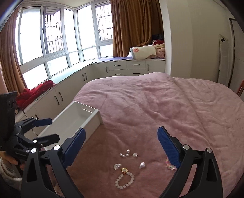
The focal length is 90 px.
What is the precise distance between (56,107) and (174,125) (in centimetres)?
116.9

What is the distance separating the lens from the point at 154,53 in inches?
56.08

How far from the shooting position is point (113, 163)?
0.289m

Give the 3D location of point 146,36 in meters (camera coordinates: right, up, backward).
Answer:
(0.504, 1.369, -1.580)

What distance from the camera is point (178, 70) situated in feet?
3.976

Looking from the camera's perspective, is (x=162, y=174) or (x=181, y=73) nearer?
(x=162, y=174)

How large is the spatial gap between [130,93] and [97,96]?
0.768ft

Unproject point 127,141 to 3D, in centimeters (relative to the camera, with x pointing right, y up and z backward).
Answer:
(2.3, -16.7, -36.3)

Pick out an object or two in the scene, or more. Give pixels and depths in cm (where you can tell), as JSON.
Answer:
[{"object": "white bead bracelet", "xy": [124, 180]}, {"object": "red cloth", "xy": [36, 91]}, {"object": "pink bead bracelet", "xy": [170, 165]}, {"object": "white box", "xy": [73, 120], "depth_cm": 47.2}]

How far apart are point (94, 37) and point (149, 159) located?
8.427ft

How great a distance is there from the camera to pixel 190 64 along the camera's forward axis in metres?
1.100

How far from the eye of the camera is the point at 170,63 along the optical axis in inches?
46.87

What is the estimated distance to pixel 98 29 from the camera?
1837 mm

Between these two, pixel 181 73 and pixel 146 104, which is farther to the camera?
pixel 181 73

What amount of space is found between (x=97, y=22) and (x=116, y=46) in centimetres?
91.1

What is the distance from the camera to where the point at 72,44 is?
1.838 m

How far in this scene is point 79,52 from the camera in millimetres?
2166

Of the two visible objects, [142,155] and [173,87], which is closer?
[142,155]
